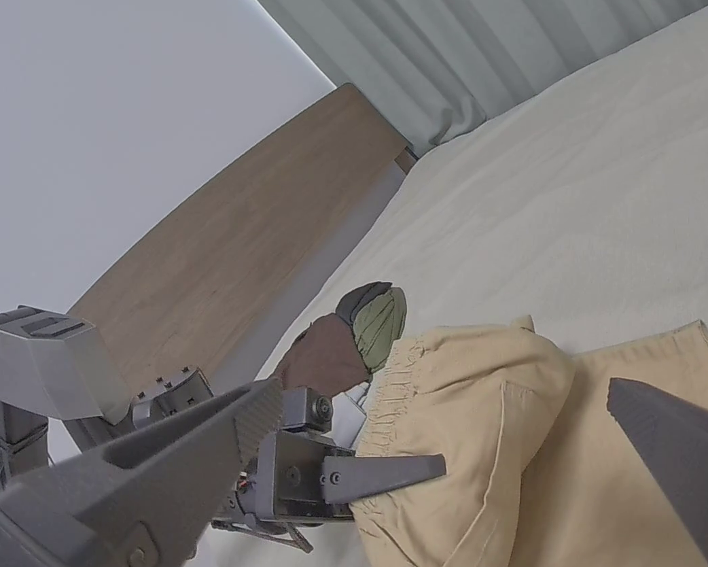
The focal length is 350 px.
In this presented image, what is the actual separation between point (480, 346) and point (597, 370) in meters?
0.117

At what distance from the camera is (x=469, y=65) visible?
105.9 cm

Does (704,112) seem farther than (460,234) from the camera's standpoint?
No

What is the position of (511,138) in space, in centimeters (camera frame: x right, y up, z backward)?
(42.3, 39.1, -84.2)

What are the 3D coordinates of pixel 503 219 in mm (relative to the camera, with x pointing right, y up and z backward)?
(264, 109, -585)

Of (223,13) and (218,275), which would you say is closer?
(218,275)

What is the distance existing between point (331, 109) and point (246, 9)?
618 millimetres

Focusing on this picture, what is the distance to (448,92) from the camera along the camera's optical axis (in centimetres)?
119.1

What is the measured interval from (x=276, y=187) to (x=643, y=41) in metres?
1.246

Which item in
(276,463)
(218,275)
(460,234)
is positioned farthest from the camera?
(218,275)

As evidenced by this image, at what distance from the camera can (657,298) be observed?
25.3 cm

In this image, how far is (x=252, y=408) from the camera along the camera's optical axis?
95 mm

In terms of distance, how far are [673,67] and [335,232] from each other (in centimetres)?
110.9

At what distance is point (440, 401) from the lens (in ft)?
0.700

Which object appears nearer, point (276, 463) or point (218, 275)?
point (276, 463)

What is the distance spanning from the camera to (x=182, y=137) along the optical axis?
110.3 centimetres

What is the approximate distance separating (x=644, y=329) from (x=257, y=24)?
66.27 inches

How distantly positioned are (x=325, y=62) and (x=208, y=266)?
0.952 m

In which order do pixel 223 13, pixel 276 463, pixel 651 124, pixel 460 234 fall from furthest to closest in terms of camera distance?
pixel 223 13
pixel 460 234
pixel 651 124
pixel 276 463

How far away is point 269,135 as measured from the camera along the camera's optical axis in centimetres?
119.9

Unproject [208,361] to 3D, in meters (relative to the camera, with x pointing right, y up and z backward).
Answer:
(-0.408, -0.222, -0.999)

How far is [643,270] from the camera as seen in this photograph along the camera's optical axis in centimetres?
28.4

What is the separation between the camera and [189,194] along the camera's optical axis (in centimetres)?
109.5
